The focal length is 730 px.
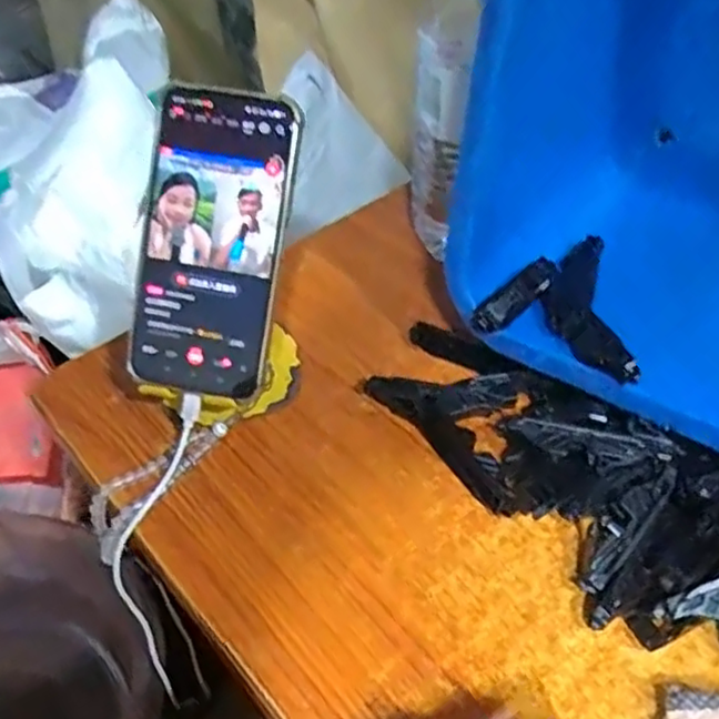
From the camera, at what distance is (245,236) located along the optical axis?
1.318ft

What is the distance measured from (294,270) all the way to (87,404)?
0.572 ft

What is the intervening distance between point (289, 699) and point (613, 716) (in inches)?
5.69

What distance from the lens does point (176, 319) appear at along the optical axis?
0.415 m

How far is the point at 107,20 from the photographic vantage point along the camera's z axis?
1.022m

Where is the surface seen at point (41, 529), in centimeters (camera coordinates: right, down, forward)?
(-26.8, 14.3, 61.4)

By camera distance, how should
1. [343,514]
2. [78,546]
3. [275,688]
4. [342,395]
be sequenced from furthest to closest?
[78,546] → [342,395] → [343,514] → [275,688]

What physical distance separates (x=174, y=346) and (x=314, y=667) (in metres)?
0.191

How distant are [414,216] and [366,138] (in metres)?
0.346

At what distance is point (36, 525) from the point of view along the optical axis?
0.615 metres

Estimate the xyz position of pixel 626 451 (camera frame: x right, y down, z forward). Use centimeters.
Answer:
(14.2, 4.9, 38.8)

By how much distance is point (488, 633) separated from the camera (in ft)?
1.154

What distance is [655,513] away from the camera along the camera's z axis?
0.369 m

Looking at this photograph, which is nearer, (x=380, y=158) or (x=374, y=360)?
(x=374, y=360)

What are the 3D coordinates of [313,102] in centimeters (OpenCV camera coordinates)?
(-5.1, -28.5, 80.8)

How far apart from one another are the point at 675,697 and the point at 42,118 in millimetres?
1029

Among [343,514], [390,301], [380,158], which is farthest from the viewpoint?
[380,158]

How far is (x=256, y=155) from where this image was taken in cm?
40.1

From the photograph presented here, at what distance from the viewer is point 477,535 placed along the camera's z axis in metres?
0.389

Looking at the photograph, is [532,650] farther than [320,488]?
No

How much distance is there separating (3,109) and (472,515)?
89.8 cm

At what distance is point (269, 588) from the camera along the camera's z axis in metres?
0.356

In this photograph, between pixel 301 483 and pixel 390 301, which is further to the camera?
pixel 390 301
